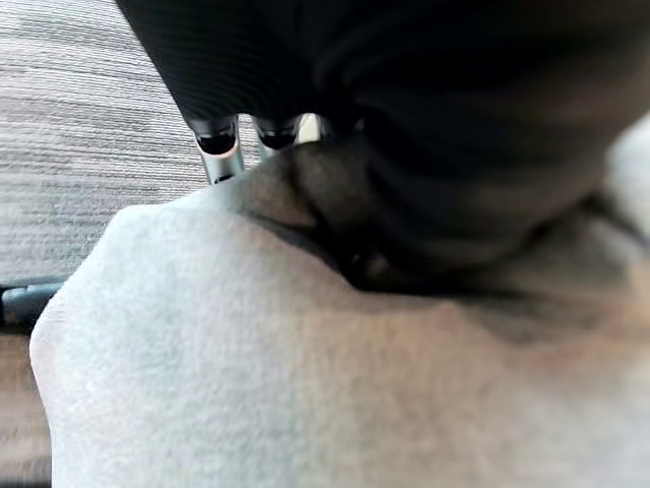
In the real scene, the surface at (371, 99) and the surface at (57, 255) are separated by 47.0 centimetres, point to point.
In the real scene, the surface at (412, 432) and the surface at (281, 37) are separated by 8.8 centimetres, point to point.
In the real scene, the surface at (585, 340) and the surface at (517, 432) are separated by 2.5 centimetres, point to point.
